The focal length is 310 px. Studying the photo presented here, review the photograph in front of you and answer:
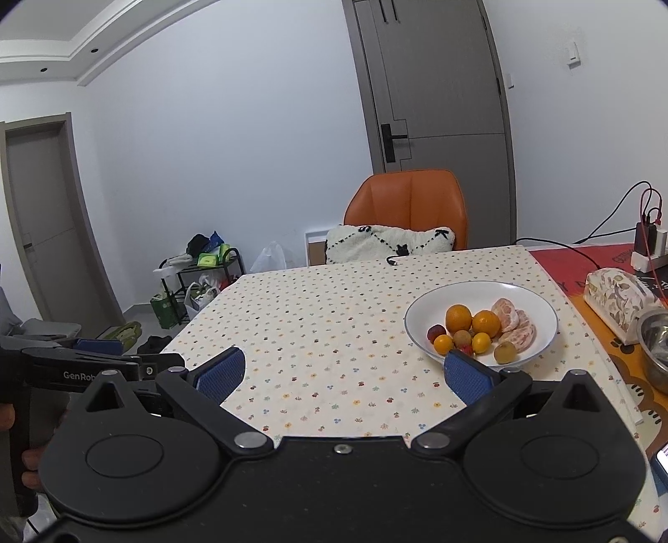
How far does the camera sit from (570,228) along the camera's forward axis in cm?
110.1

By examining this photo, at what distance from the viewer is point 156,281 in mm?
2387

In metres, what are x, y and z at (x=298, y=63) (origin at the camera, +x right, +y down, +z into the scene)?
(-0.278, -1.319, 1.602)

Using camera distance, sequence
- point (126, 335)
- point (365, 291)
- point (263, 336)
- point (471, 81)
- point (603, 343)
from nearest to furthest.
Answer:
point (603, 343) < point (263, 336) < point (365, 291) < point (471, 81) < point (126, 335)

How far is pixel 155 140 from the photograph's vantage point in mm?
1897

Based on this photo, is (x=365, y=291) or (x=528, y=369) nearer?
(x=528, y=369)

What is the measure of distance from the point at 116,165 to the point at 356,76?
6.772 ft

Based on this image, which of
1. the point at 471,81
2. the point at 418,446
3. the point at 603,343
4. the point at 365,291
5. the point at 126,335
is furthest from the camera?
the point at 126,335

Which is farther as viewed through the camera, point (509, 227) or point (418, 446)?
point (509, 227)

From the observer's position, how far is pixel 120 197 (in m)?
2.119

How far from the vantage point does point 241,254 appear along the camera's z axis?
7.096 feet

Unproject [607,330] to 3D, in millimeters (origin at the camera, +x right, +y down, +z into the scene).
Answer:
(385, 80, 327)

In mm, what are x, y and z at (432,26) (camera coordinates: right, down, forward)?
(545, -1514, 1385)

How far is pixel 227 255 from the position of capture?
2.009 m

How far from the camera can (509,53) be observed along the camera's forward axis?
1.219 metres

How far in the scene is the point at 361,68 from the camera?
5.137 ft

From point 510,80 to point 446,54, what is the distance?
1.344ft

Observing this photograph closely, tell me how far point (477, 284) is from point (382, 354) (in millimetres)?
190

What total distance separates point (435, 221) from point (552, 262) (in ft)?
1.822

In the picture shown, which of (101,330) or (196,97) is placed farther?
(101,330)

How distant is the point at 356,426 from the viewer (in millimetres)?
299

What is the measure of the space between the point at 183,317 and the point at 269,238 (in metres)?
1.003

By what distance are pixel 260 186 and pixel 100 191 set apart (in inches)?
65.75
